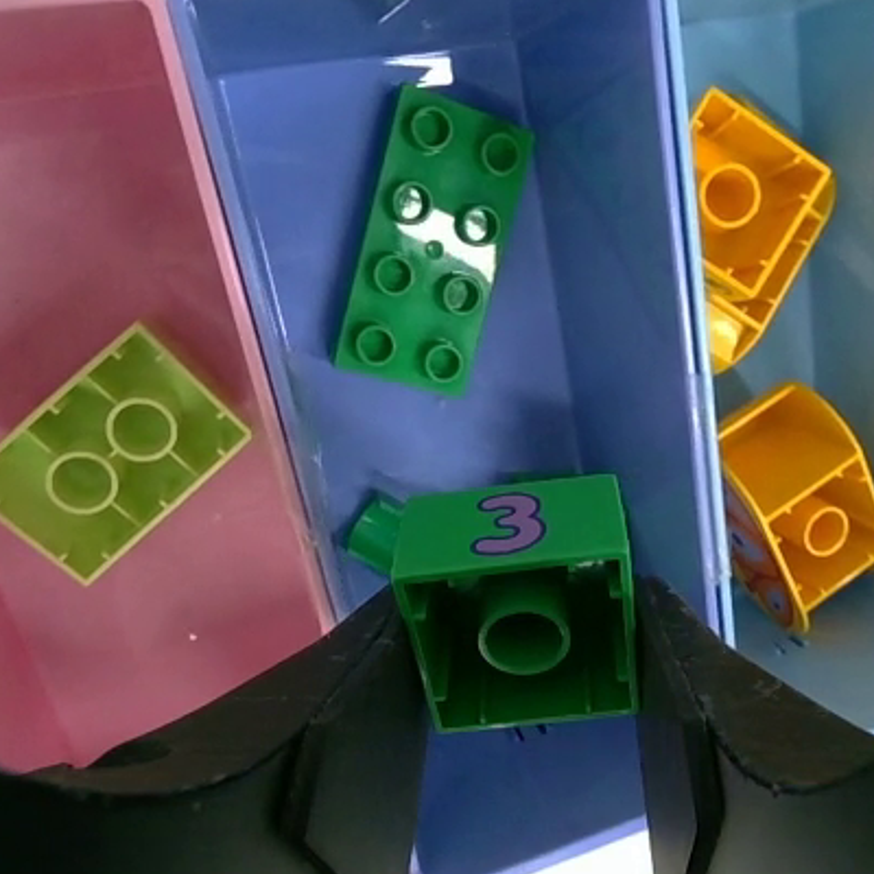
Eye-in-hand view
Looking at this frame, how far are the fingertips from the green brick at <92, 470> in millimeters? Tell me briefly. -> Approximately 96 mm.
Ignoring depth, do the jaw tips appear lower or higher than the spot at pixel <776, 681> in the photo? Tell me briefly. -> In the photo, the jaw tips appear higher than the spot at pixel <776, 681>.
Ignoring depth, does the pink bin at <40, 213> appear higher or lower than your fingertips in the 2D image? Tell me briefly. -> In the 2D image, the pink bin at <40, 213> appears higher than the fingertips.
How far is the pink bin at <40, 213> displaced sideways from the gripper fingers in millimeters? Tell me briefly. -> Roughly 102 mm left for the pink bin at <40, 213>.
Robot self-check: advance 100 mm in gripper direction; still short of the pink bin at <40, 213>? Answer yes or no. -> no
